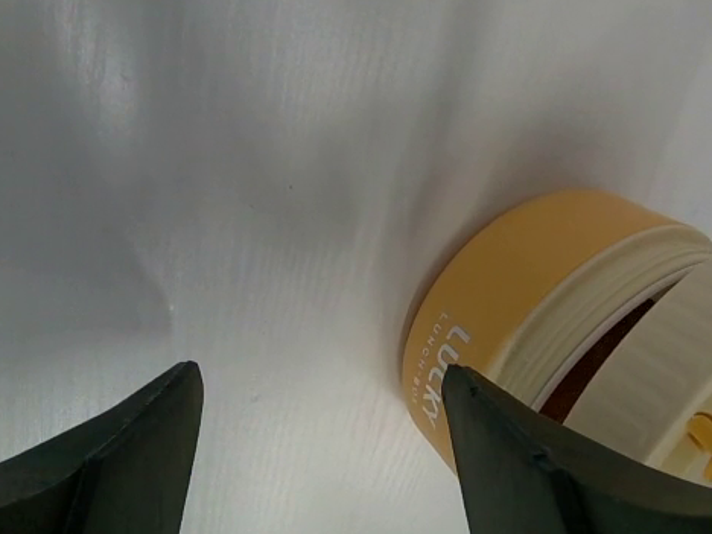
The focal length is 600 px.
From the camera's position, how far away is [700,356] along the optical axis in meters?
0.142

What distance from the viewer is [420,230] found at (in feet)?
0.619

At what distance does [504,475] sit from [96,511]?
6.6 centimetres

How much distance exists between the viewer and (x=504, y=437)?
10.1cm

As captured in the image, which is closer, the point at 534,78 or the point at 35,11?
the point at 35,11

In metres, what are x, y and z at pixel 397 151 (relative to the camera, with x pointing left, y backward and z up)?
(-0.012, -0.169, 0.032)

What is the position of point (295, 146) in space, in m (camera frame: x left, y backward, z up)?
(0.015, -0.152, 0.030)

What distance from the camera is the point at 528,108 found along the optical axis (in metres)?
0.186

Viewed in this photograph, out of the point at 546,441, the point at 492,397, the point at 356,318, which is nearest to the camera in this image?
the point at 546,441

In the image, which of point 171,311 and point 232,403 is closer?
point 171,311

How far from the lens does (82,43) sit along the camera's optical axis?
0.382 feet

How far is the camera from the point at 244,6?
129 mm

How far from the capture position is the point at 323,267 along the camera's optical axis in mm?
176

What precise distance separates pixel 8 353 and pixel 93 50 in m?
0.074

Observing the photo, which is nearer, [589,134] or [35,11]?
[35,11]

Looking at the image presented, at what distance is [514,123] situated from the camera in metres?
0.186

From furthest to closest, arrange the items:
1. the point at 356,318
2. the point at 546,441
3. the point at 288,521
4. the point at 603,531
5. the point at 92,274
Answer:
1. the point at 288,521
2. the point at 356,318
3. the point at 92,274
4. the point at 546,441
5. the point at 603,531

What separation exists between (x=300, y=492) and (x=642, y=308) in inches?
5.48

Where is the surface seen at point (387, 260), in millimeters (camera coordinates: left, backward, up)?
(-10, -188, 2)

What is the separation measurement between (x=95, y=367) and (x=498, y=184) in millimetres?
134

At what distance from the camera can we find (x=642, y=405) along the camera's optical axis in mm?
144

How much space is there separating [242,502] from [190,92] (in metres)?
0.147

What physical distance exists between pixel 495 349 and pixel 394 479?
11.0 centimetres
